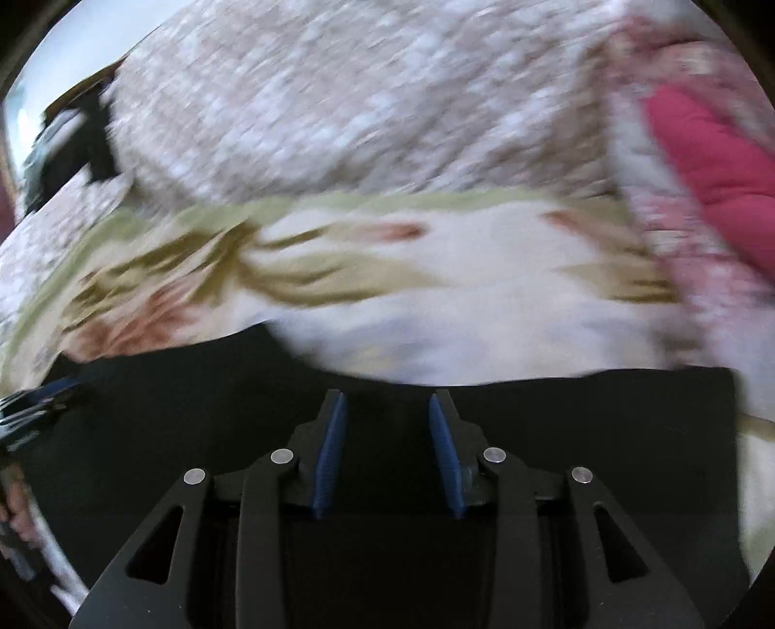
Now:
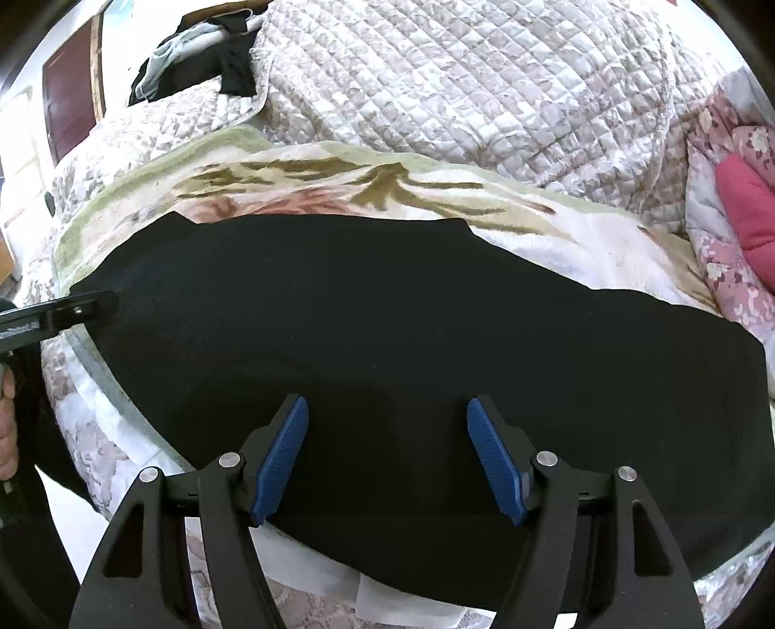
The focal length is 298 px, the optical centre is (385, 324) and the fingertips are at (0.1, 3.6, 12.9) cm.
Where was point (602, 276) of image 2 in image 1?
[479, 337]
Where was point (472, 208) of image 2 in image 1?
[306, 273]
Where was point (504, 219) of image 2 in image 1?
[339, 284]
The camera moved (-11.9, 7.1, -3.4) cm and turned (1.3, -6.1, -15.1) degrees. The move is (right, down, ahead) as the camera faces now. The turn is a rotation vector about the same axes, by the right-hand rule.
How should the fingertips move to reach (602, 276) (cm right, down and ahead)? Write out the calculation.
In image 1: (479, 337)
Lens distortion: too large to triangulate
Depth by eye: about 21.2 cm
Right of the camera: about 19.4 cm
Down from the camera: about -4.2 cm
Offset = (right, down, depth) - fingertips = (19.4, -4.2, 21.2) - (0.1, 3.6, 12.9) = (19.3, -7.8, 8.3) cm
Between the fingers? no
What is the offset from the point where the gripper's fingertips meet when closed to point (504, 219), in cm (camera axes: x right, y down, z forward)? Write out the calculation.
In image 1: (339, 284)
Lens distortion: too large to triangulate
Depth by eye: about 26.3 cm
Right of the camera: about 11.6 cm
Down from the camera: about -10.2 cm
Offset = (right, down, depth) - fingertips = (11.6, -10.2, 26.3) - (0.1, 3.6, 12.9) = (11.5, -13.8, 13.4) cm
Between the fingers? no
